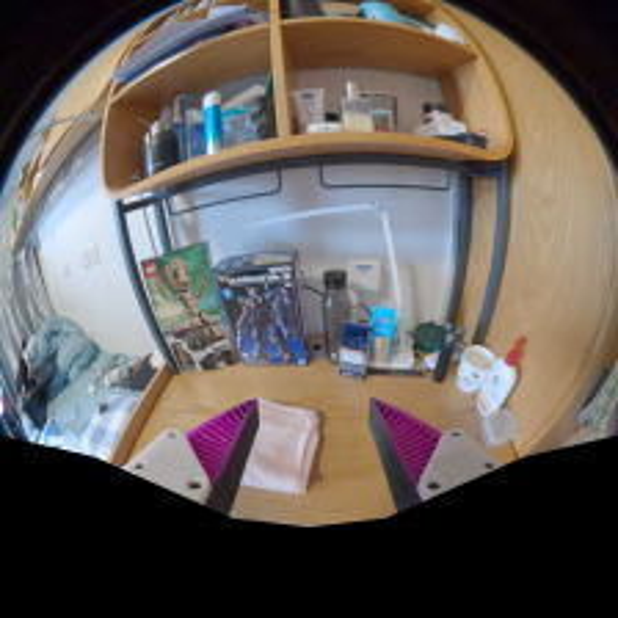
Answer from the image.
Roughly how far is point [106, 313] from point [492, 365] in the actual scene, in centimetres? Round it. My estimate is 152 centimetres.
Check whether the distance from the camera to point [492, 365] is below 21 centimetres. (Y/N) N.
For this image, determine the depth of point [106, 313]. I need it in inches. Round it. Depth: 34 inches.
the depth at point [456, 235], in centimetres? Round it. I'd estimate 58 centimetres.
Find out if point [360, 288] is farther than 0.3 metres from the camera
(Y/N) Y.
